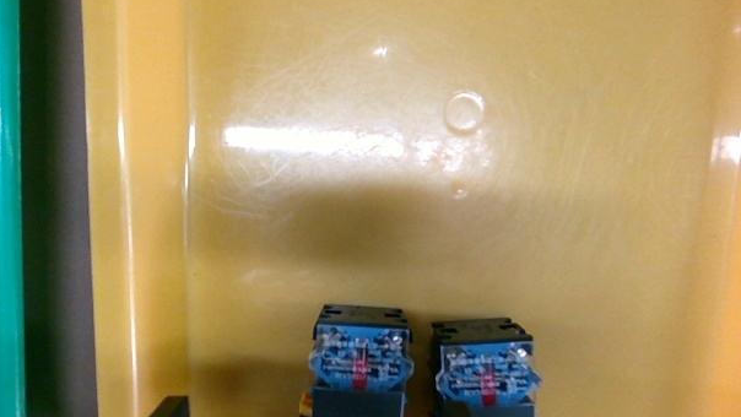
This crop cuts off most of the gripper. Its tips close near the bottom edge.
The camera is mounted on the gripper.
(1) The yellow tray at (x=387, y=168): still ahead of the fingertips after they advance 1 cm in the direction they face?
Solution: yes
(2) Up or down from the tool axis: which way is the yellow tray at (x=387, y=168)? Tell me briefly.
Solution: Move up.
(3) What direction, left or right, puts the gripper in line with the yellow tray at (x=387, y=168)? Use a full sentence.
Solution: To center on the yellow tray at (x=387, y=168), the arm must translate right.
